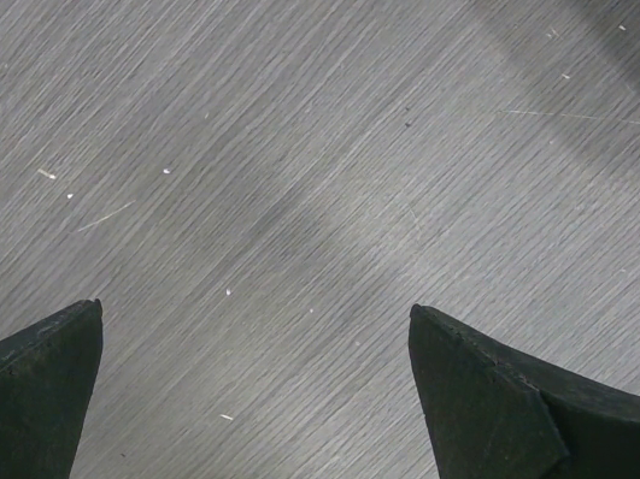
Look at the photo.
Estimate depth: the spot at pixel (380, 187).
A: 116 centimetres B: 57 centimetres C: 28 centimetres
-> C
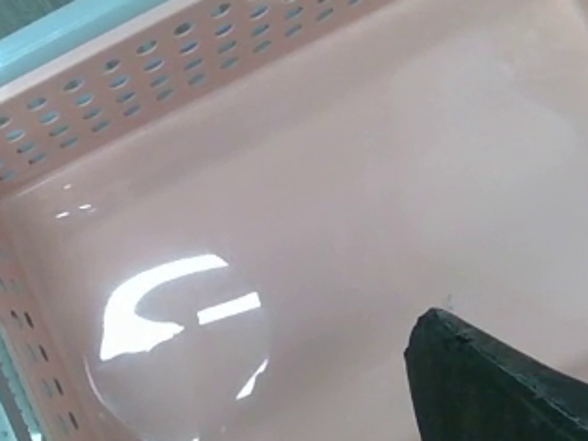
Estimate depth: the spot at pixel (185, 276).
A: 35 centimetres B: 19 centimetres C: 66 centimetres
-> A
